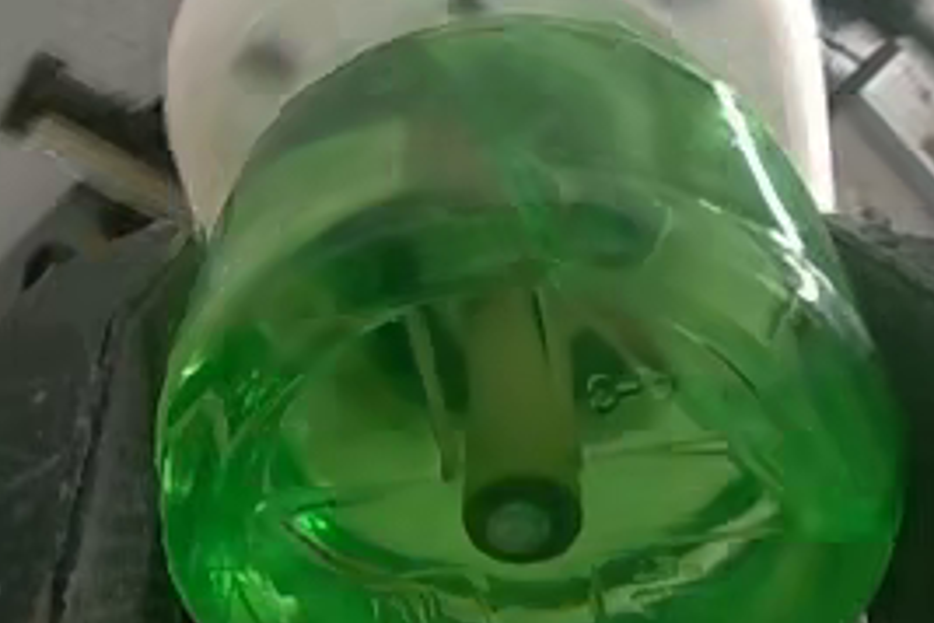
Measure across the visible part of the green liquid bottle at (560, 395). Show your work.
True size ≈ 4.0 cm
Edge pixels: (162, 395), (886, 395)
Size in the image = 886 - 162 = 724 px
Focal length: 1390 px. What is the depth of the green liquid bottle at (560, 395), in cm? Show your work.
Distance from the camera = focal length · true size / size in the image = 1390 · 4.0 / 724 = 7.7 cm
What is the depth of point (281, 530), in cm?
8.1
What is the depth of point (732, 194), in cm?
7.9
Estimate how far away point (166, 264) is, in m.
0.08
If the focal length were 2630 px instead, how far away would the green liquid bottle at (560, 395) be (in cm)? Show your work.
Distance from the camera = focal length · true size / size in the image = 2630 · 4.0 / 724 = 14.5 cm
